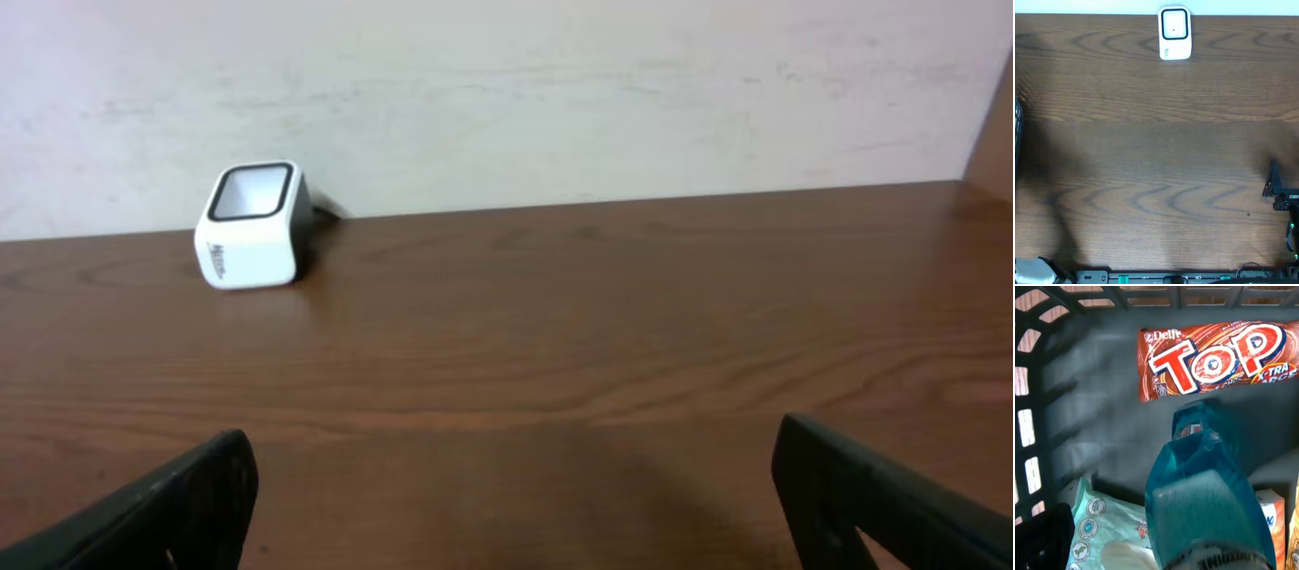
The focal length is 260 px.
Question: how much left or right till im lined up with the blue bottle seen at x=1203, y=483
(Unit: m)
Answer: It comes to 0.004 meters to the right.

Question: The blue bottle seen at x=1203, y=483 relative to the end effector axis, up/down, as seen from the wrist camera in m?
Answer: Roughly 0.026 meters up.

